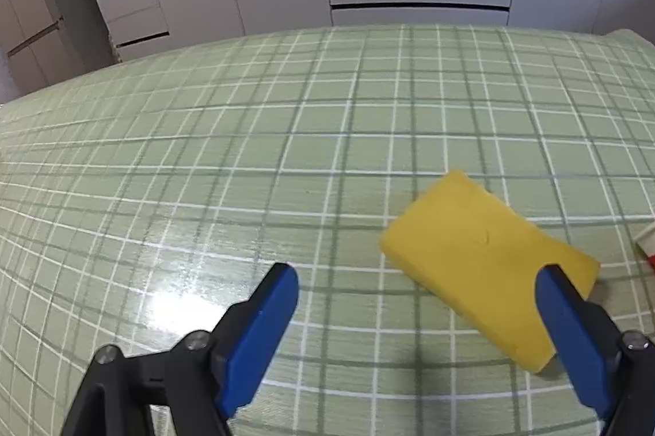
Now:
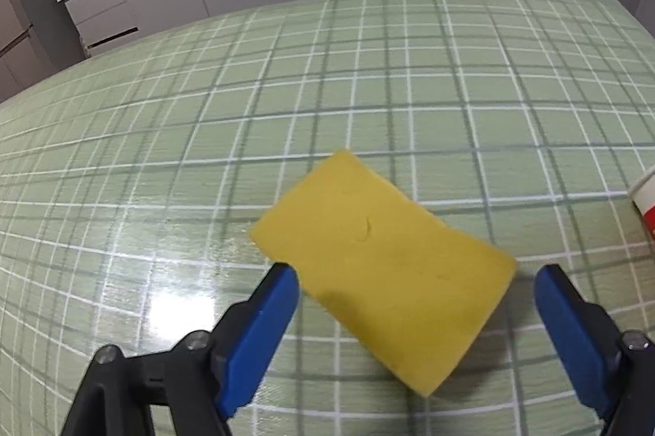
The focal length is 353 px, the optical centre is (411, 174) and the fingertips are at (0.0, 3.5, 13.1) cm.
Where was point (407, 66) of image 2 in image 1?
[441, 97]
